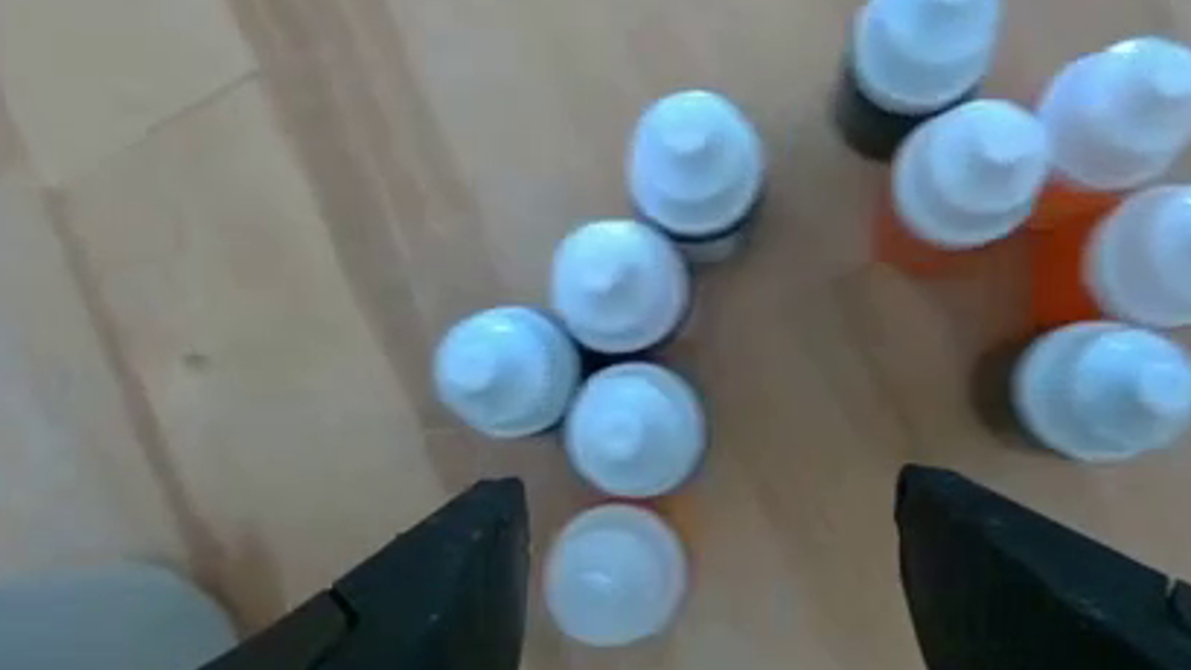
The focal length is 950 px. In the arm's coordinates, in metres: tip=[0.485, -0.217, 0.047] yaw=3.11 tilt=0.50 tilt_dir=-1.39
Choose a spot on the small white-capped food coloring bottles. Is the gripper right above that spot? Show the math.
Small white-capped food coloring bottles: pixel (618, 374)
Spot straight below the gripper: (714, 484)
Gap right in the image ≈ -0.011 m
Gap up in the image ≈ 0.015 m
Image right, in the arm's axes = (cos(yaw), sin(yaw)) = (cos(3.11), sin(3.11)) = (-1.000, 0.032)
Image up, in the arm's axes = (-sin(yaw), cos(yaw)) = (-0.032, -1.000)
Move = gap right · image right + gap up · image up = -0.011 · (-1.000, 0.032) + 0.015 · (-0.032, -1.000) = (0.011, -0.015) m
New position = tip + move = (0.485, -0.217) + (0.011, -0.015) = (0.496, -0.232) m
Distance to move = √(0.011² + (-0.015)²) = 0.019 m
Lined up (within 0.02 m)? 0.019 < 0.02, so yes
